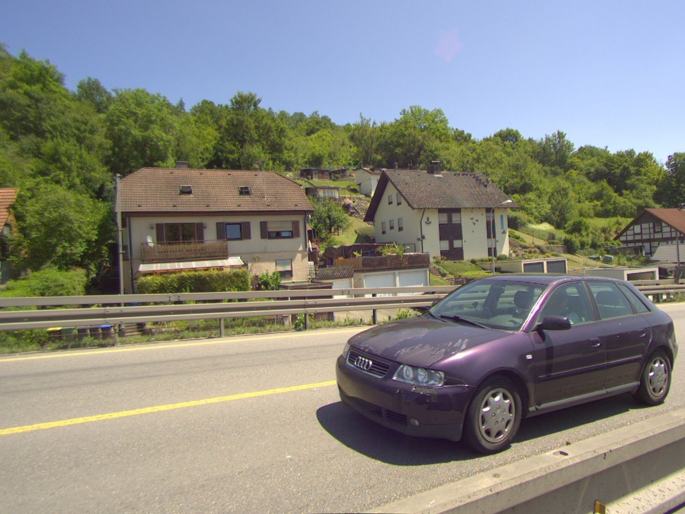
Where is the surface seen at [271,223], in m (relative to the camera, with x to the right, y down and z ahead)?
(-5.21, -2.35, 31.23)

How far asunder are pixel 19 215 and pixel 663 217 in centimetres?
7421

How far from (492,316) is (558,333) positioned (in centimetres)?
81

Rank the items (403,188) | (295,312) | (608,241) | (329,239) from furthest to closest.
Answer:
(608,241), (403,188), (329,239), (295,312)

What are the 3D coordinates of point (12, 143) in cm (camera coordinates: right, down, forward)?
(-3737, -1241, 4971)

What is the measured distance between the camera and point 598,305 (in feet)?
14.0

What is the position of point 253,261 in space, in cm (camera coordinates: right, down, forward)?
(-639, 32, 3066)

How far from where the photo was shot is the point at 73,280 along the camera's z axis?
80.5 feet

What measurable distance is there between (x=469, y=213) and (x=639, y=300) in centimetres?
4311

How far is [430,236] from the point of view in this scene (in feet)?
145

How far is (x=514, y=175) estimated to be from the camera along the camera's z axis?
254 feet

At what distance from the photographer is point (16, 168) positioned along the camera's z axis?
149 feet

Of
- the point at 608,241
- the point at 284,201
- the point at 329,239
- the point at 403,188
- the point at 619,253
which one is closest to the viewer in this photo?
the point at 284,201

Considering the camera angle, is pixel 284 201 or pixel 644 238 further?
pixel 644 238

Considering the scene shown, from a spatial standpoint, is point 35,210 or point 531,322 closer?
point 531,322

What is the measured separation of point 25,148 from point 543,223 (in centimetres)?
7335

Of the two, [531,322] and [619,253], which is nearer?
[531,322]

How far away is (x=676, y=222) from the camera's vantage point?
58.6m

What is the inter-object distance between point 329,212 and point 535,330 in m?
43.0

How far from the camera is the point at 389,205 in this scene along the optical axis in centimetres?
4859

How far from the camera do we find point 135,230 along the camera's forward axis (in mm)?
27908

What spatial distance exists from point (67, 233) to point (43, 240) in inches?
52.0

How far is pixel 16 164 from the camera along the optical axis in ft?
147
